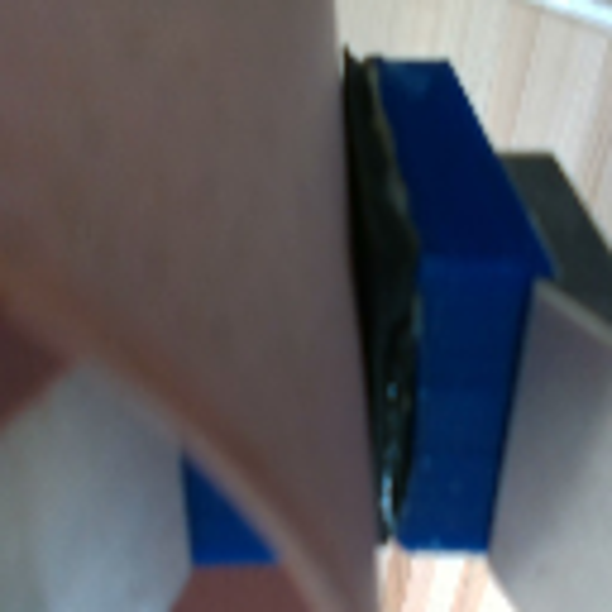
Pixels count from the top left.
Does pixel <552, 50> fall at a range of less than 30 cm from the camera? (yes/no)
No.
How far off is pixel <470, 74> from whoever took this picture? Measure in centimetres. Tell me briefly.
Pixel <470, 74> sits about 60.2 cm away.
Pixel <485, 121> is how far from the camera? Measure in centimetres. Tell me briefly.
Roughly 61.9 cm.
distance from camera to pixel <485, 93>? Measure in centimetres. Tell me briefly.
That's 60.7 cm.
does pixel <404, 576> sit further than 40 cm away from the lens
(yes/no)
Yes.
